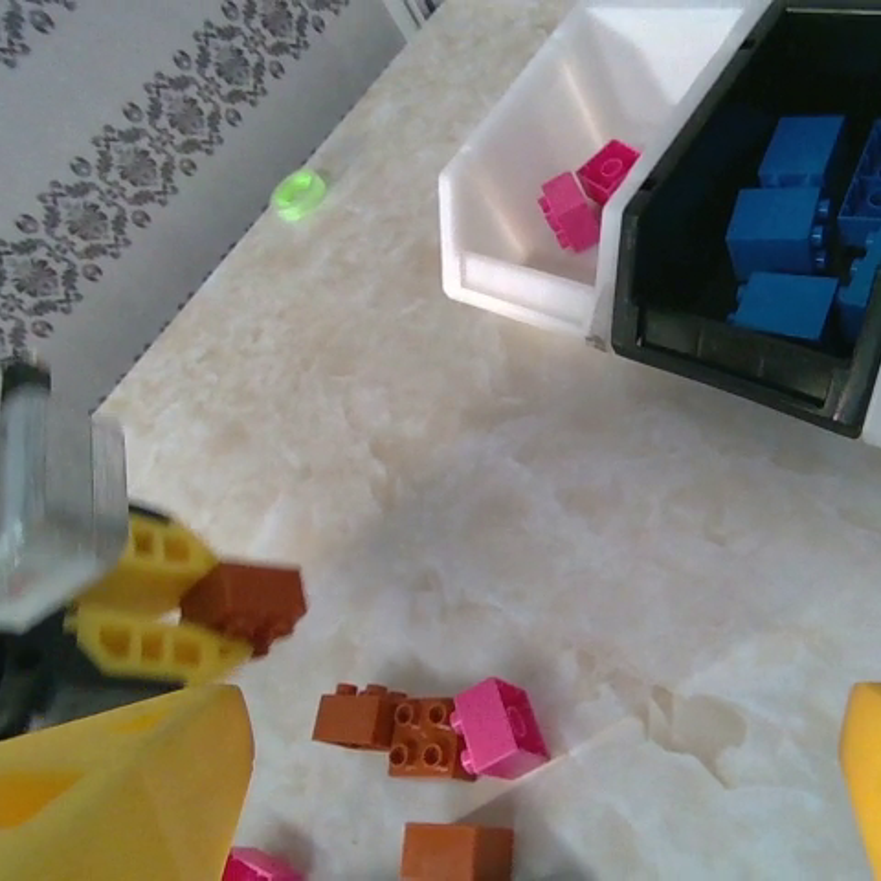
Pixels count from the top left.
- For someone standing across from the camera and looking straight back at it, is the blue lego at (782, 303) to the left or right of the pink lego at (496, 724)?
A. left
B. right
- A. left
- A graduated filter darkens the photo progressively toward its bottom edge. Which of the pink lego at (496, 724) or the blue lego at (782, 303) gets darkened more?
A. the blue lego
B. the pink lego
- B. the pink lego
- Was the camera aimed too far right to have the blue lego at (782, 303) centred?
A. no
B. yes
- A. no
